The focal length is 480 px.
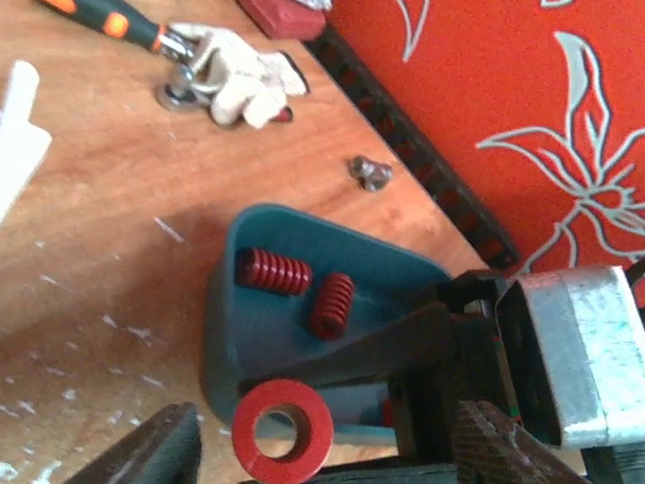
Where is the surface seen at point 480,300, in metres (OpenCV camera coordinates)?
(0.060, 0.022, 0.180)

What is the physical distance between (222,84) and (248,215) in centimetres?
19.3

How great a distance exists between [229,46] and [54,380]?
351 mm

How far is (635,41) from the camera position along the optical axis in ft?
1.818

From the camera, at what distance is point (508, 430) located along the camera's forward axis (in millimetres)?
74

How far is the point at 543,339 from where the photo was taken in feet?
0.367

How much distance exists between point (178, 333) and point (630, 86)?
583 mm

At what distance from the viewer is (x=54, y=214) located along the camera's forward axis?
319mm

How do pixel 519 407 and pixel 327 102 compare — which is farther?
pixel 327 102

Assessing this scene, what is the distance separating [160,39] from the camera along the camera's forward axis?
459 millimetres

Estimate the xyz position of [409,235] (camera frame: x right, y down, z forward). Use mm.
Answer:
(104, -8, 572)

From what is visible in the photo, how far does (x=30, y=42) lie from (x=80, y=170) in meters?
0.129

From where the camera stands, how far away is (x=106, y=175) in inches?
14.26

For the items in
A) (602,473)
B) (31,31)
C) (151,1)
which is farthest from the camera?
(151,1)

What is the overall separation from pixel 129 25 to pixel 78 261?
246 mm

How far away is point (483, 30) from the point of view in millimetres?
636

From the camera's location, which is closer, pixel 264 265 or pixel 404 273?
pixel 264 265

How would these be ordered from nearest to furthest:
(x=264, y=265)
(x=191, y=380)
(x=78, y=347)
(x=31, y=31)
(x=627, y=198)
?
(x=78, y=347)
(x=191, y=380)
(x=264, y=265)
(x=31, y=31)
(x=627, y=198)

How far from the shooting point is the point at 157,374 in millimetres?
301

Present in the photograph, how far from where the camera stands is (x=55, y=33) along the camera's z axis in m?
0.409

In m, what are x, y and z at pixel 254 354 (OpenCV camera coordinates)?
(-0.050, 0.082, 0.349)

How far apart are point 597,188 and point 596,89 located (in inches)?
4.97

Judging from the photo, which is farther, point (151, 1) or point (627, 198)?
point (627, 198)
